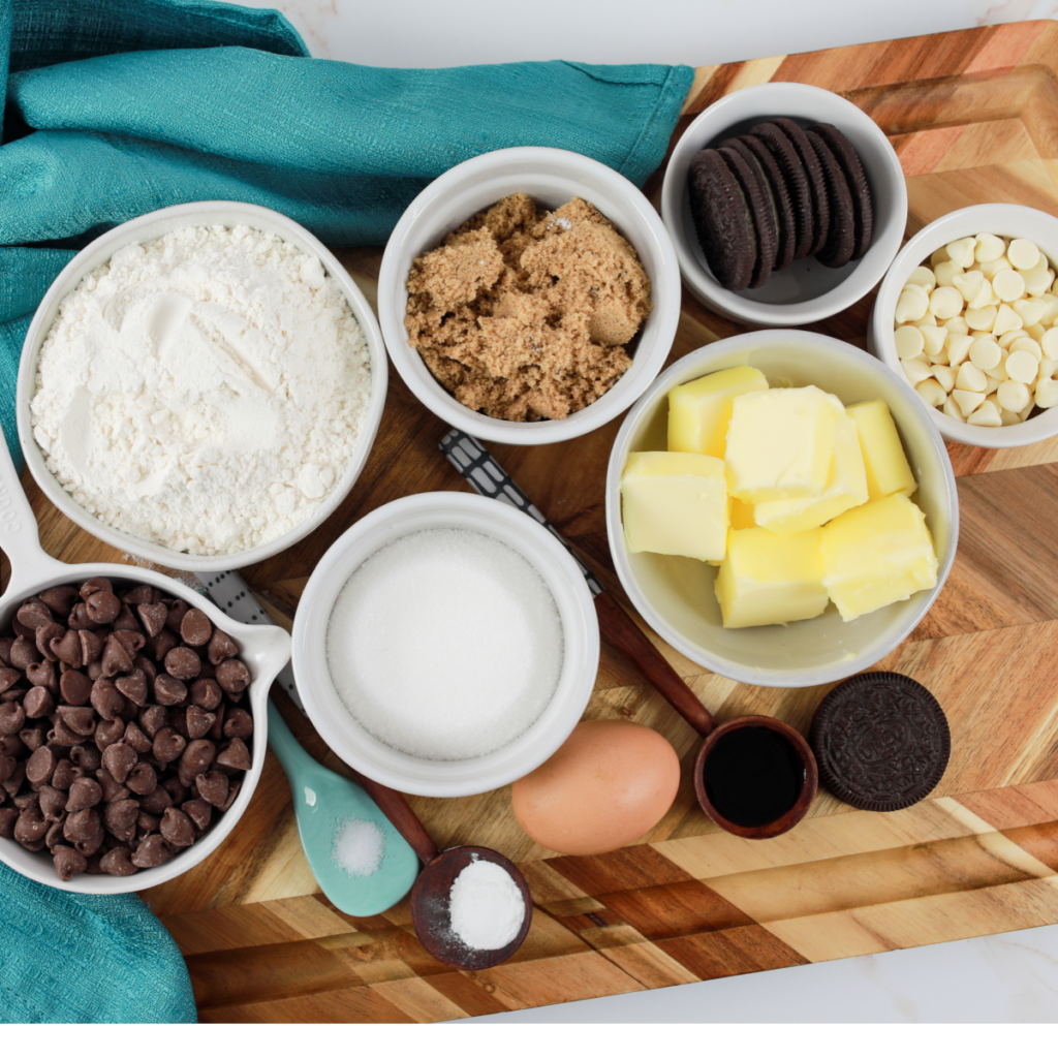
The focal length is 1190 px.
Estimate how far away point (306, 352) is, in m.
0.36
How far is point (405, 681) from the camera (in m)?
0.37
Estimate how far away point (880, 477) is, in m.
0.36
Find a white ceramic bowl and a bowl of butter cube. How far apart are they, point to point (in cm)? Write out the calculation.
White ceramic bowl: at (146, 234), depth ≈ 36.8 cm
Bowl of butter cube: at (781, 508), depth ≈ 35.4 cm
Gap in the image plane ≈ 21.1 cm
Depth gap = 36.8 - 35.4 = 1.4 cm
Straight-line distance = √(gap in the image plane² + depth gap²) = √(21.1² + 1.4²) = 21.1 cm
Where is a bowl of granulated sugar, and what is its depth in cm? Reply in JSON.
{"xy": [446, 645], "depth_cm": 37.1}
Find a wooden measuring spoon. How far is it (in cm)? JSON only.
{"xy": [651, 655], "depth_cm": 39.2}
